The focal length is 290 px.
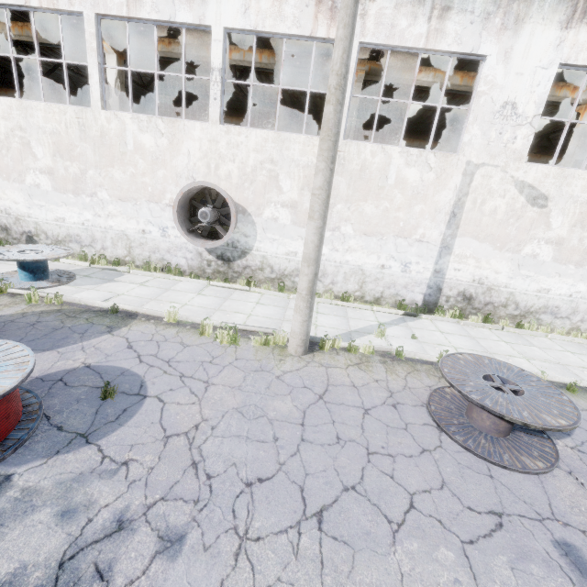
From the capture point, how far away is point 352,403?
5.54m

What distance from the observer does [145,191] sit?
10.6 meters

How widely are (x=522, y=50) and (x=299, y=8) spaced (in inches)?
256

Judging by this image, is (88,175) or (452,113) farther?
(452,113)

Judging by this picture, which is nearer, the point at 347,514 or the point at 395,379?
the point at 347,514

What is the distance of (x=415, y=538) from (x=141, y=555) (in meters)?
2.97

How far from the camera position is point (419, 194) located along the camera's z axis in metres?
9.77

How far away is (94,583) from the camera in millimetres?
2680

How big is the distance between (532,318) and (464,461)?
8773 millimetres

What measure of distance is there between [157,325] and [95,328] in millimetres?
1307

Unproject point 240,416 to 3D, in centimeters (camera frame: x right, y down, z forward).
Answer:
(-87, 204, 484)

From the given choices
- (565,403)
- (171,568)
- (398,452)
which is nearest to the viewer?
(171,568)

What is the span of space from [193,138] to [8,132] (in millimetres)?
6788

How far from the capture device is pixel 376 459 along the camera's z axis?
4.39 meters

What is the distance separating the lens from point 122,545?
298 centimetres

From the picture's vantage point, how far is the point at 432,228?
33.0ft

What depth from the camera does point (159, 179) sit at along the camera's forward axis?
1045cm

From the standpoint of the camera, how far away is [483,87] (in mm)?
8703

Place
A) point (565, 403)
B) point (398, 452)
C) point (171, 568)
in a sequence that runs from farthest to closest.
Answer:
point (565, 403) → point (398, 452) → point (171, 568)

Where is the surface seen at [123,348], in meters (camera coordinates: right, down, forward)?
(-3.64, 1.17, 6.28)

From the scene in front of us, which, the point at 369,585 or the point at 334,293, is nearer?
the point at 369,585

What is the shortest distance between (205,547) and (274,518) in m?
0.78

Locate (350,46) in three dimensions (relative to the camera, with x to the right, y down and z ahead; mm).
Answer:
(991, -4273, 5074)
